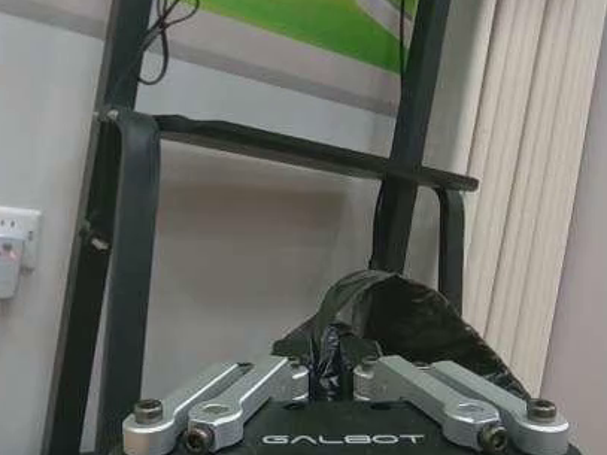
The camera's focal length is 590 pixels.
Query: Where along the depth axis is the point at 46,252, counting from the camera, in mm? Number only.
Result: 845
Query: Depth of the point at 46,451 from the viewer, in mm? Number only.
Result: 758
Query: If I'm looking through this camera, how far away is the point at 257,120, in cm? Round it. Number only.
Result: 100
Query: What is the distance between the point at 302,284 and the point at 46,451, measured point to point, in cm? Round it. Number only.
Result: 51
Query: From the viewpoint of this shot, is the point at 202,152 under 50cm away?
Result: No.
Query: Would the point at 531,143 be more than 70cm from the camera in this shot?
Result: Yes.
